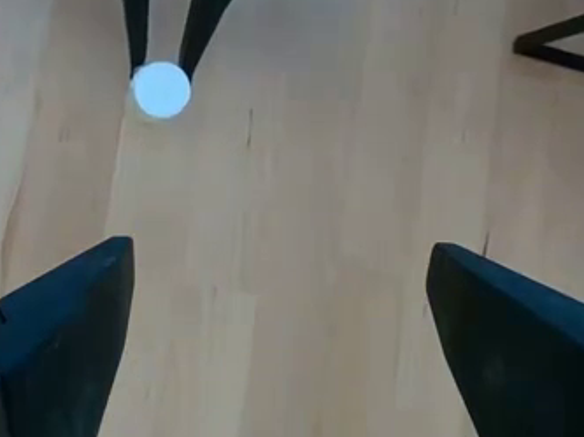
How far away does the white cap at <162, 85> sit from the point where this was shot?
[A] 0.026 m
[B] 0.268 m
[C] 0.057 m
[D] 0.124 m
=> B
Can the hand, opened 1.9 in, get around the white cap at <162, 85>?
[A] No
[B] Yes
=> B
